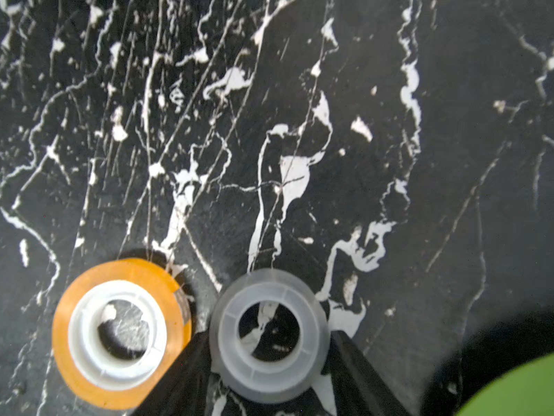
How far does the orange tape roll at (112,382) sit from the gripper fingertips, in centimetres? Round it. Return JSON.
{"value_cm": 7}
